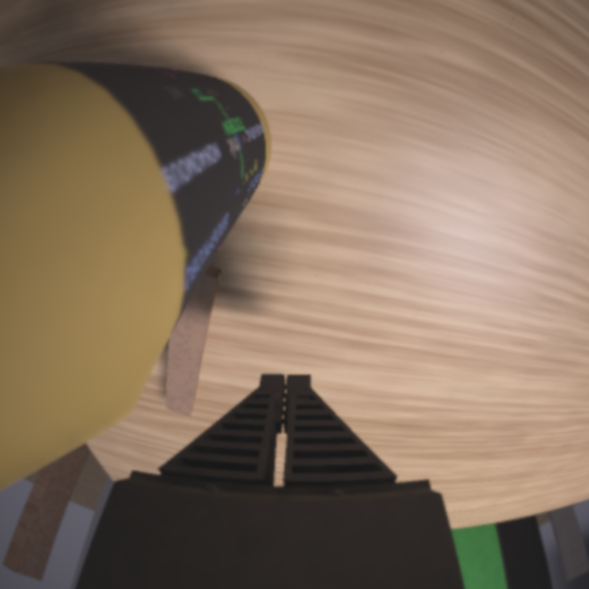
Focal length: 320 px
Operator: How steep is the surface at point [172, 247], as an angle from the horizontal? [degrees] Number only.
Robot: 90
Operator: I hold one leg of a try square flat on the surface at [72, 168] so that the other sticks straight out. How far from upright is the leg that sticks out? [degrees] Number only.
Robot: 89
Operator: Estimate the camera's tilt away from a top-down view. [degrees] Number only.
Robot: 34
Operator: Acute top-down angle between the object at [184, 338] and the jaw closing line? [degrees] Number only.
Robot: 69
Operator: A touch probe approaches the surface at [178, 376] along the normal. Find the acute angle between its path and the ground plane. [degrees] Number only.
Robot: 90
